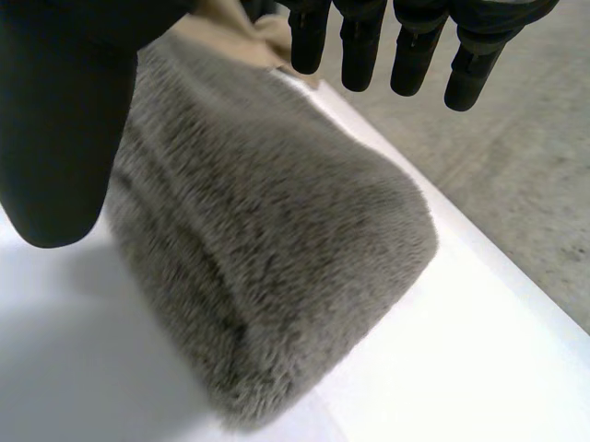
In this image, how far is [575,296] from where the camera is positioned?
20.78 inches

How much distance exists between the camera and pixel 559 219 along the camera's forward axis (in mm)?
536

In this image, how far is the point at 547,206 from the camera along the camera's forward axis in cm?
54.4

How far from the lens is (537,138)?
0.546 meters

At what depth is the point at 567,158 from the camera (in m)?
0.525

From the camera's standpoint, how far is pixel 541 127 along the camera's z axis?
54.2 cm

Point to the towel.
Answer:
(277, 267)

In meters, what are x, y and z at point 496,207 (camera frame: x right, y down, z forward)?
(0.333, -0.017, 0.587)

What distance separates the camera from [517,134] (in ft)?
1.843

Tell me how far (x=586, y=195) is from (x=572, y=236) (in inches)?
2.41

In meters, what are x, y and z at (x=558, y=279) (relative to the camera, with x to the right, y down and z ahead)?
(0.400, 0.093, 0.540)

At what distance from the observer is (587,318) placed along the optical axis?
1.707ft
